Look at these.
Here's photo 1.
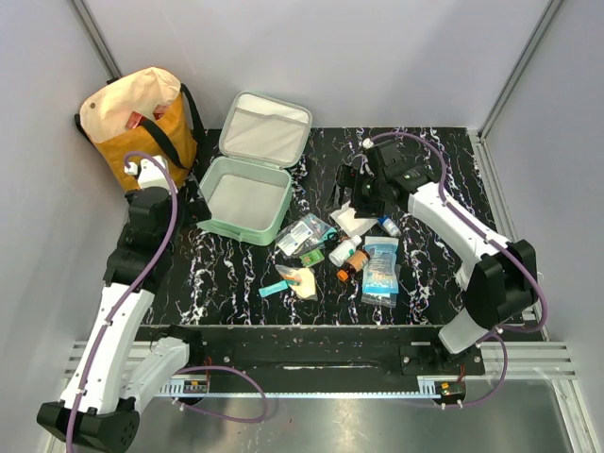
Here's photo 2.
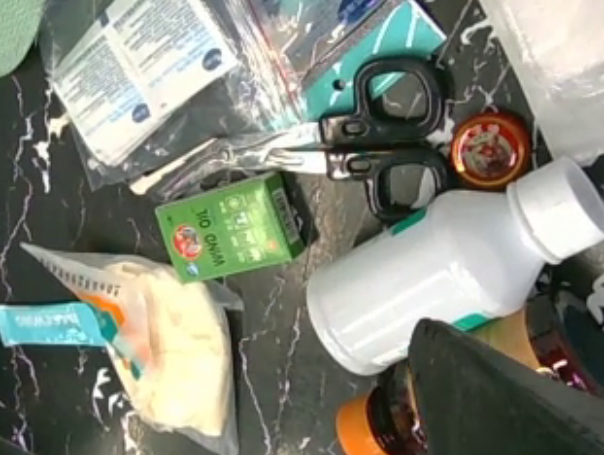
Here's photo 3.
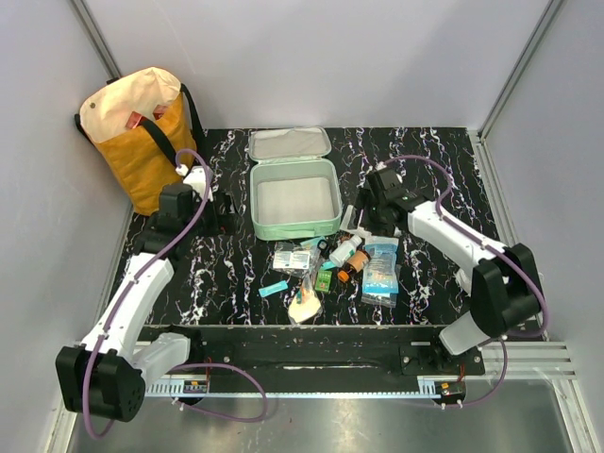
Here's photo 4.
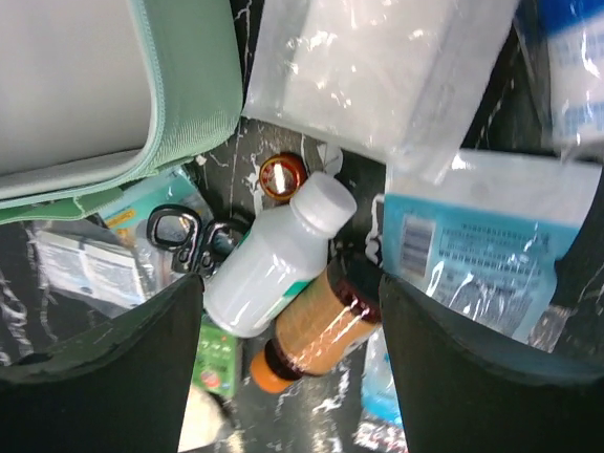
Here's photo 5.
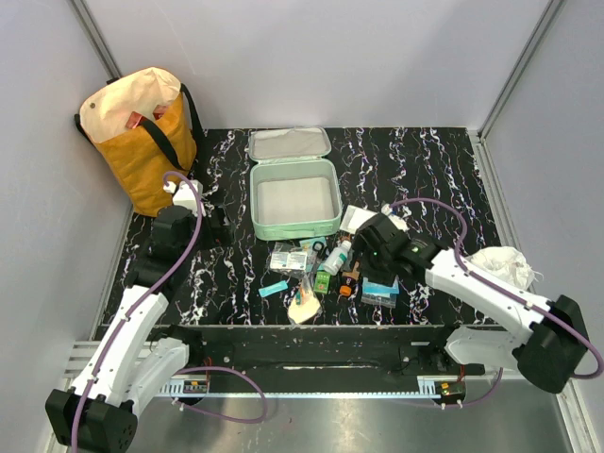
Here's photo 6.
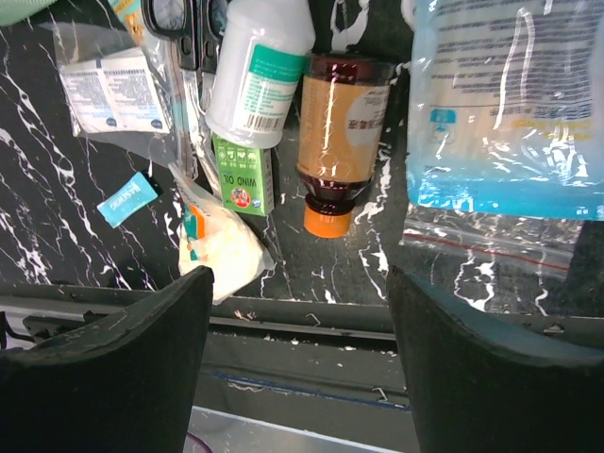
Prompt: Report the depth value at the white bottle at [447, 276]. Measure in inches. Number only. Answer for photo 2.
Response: 10.1

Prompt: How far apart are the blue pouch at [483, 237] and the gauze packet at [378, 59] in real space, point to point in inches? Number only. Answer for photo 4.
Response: 3.8

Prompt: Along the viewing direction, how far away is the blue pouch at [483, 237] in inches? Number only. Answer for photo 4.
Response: 7.8

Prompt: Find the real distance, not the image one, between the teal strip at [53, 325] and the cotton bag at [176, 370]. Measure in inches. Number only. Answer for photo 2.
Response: 3.2

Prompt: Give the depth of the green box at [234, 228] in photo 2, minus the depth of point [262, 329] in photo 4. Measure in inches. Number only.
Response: 3.0

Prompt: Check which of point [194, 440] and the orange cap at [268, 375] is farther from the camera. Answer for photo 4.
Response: point [194, 440]

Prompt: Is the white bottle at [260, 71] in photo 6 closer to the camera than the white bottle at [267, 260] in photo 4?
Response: yes

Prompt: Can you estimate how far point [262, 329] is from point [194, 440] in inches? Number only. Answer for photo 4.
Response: 6.5

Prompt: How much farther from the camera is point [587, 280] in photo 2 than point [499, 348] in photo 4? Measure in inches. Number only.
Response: 7.9

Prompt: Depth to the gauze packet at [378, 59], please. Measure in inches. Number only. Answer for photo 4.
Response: 7.4

